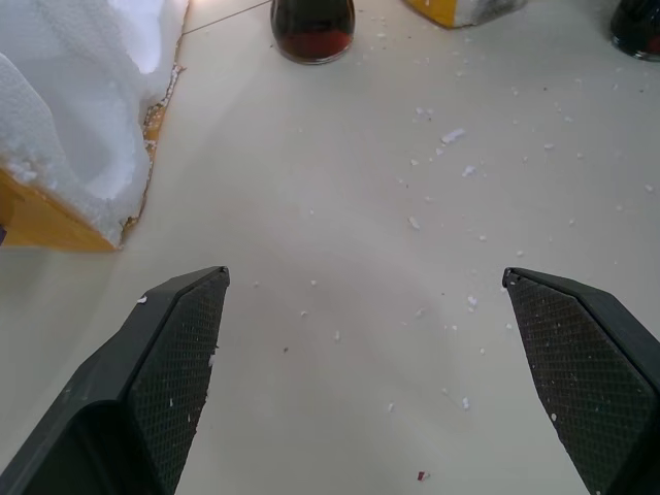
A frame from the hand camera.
how far apart the point at (588, 477) and the point at (438, 344)
a. 75 mm b. 112 mm c. 51 mm
b. 112 mm
dist the point at (151, 435) to the point at (416, 392)?
a. 68 mm b. 132 mm c. 257 mm
b. 132 mm
Along the viewing direction, how far away is the point at (123, 90)?
a. 445 mm b. 216 mm
b. 216 mm
